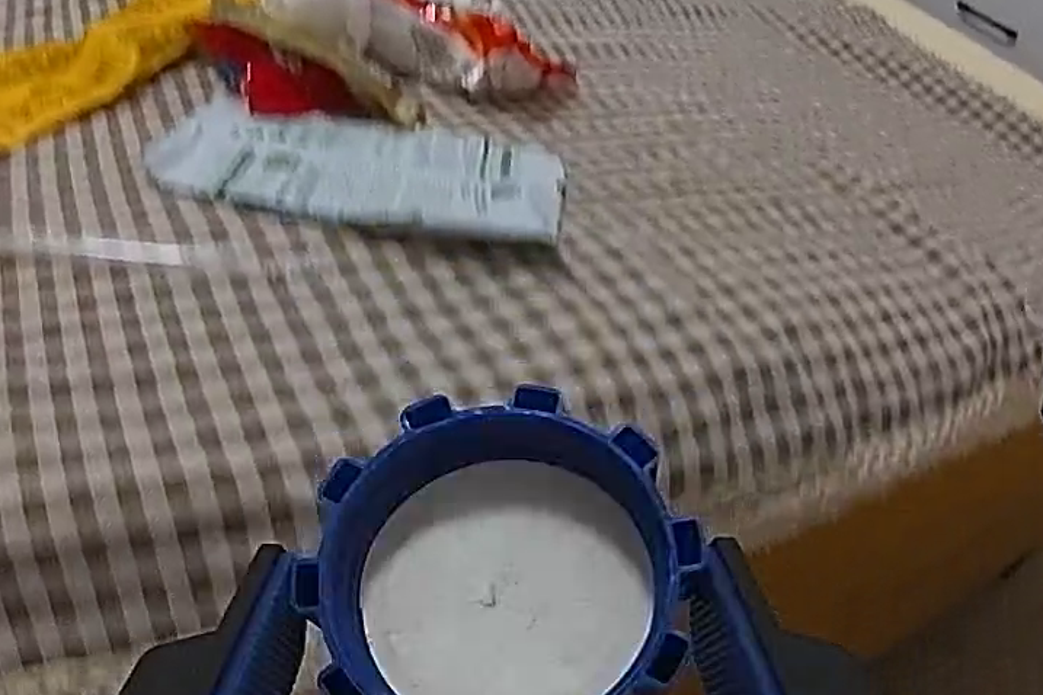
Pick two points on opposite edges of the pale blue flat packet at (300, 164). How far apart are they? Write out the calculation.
True span ~ 17.5 cm
Opposite edges: (150, 143), (563, 201)
Span in the image = sqrt((563 - 150)**2 + (201 - 143)**2) = 417 px
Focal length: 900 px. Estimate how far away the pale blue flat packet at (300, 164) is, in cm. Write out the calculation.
Distance from the camera = focal length * true span / span in the image = 900 * 17.5 / 417 = 37.8 cm
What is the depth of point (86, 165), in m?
0.337
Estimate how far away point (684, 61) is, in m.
0.578
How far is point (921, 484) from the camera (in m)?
0.383
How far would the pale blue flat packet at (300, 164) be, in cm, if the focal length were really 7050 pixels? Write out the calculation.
Distance from the camera = focal length * true span / span in the image = 7050 * 17.5 / 417 = 295.9 cm
